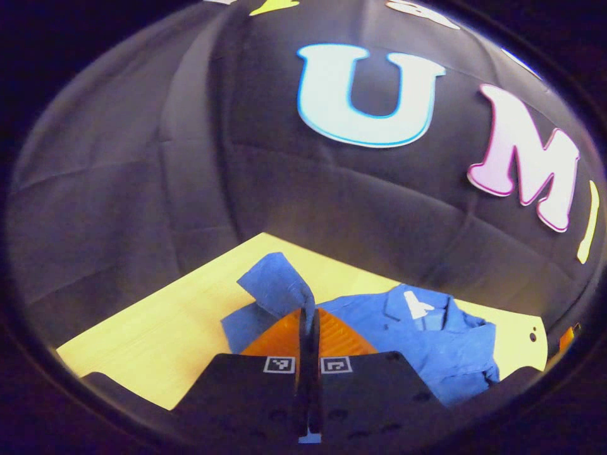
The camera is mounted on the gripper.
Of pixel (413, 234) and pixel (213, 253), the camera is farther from pixel (213, 253).
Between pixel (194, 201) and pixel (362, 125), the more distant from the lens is pixel (194, 201).
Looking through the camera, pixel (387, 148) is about thirty-four centimetres away.
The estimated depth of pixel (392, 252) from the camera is forty-two centimetres.
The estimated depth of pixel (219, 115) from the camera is forty-seven centimetres.
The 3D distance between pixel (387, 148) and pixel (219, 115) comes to forty-seven centimetres.
